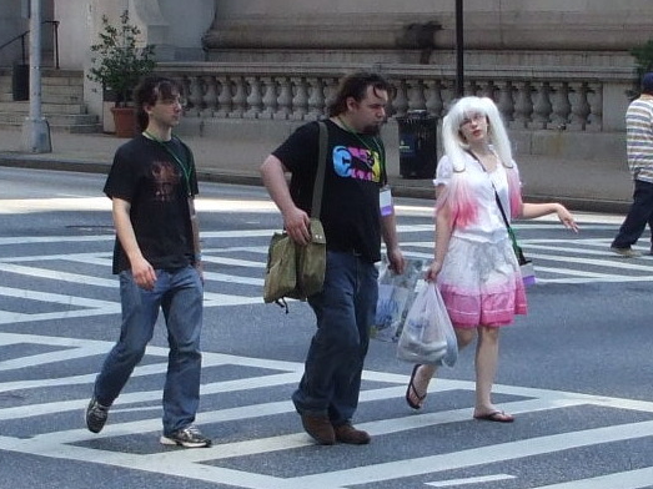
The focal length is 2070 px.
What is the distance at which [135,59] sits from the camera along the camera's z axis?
3582 centimetres

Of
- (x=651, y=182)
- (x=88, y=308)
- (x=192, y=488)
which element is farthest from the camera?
(x=651, y=182)

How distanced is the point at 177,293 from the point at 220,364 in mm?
2567

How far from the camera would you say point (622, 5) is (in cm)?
3320

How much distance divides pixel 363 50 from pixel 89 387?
25757mm

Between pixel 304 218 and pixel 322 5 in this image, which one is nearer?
pixel 304 218

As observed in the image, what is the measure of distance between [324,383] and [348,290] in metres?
0.45

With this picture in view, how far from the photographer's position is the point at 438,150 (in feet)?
102

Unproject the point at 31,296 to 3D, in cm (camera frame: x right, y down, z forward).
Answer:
(-218, 38, 1535)

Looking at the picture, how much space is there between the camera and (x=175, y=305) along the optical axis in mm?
9582

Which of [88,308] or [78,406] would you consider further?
[88,308]

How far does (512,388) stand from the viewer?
11.3 metres

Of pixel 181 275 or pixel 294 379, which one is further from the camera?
pixel 294 379

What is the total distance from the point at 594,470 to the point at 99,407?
92.7 inches

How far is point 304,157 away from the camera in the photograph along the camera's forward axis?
9.49m

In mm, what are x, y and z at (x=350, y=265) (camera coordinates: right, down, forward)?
(110, 95, 9569)

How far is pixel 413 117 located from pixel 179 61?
33.5 feet

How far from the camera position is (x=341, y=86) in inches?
378

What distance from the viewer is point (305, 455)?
943cm

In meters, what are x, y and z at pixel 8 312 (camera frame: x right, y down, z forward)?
(-2.23, 0.48, 14.51)

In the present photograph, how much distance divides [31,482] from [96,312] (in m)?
5.69

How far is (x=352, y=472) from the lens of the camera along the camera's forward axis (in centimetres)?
905

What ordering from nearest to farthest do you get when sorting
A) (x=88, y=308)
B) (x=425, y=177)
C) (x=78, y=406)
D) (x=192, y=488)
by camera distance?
(x=192, y=488) → (x=78, y=406) → (x=88, y=308) → (x=425, y=177)
